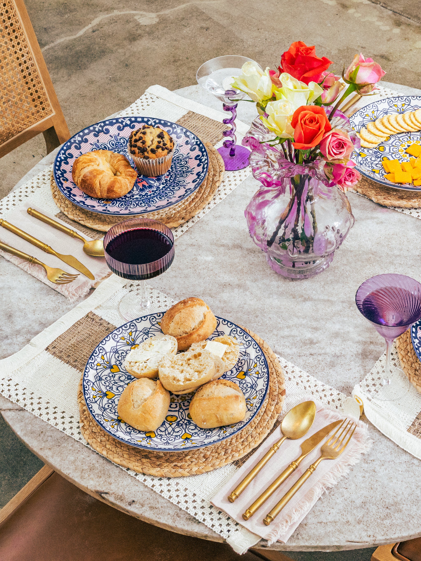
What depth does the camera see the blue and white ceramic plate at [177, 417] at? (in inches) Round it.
46
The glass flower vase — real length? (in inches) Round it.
11
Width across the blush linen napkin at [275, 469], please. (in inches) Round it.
5
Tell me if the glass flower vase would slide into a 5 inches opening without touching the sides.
No
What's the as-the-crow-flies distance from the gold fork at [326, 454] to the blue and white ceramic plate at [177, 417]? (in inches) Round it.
9
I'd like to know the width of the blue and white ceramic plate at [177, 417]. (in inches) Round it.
11
